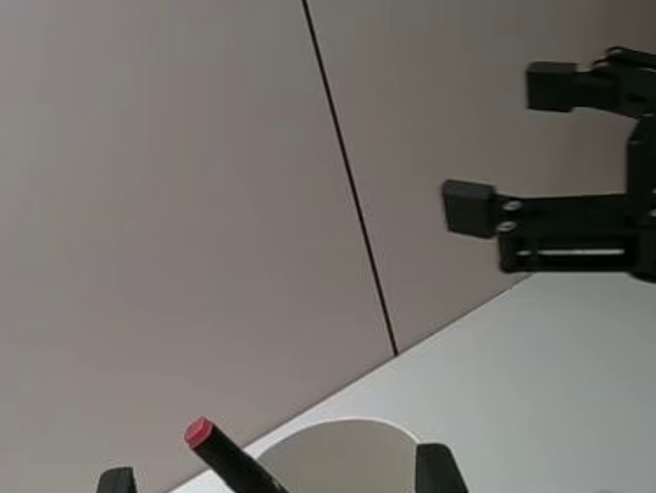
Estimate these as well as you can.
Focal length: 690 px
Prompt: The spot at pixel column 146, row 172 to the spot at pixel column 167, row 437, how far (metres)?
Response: 0.199

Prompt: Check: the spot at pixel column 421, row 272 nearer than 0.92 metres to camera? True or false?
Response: True.

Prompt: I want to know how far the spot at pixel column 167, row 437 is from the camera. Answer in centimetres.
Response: 50.9

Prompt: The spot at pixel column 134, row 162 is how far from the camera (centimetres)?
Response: 47.1

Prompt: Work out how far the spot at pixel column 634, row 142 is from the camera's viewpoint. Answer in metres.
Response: 0.234

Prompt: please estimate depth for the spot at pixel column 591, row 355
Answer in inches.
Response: 22.4

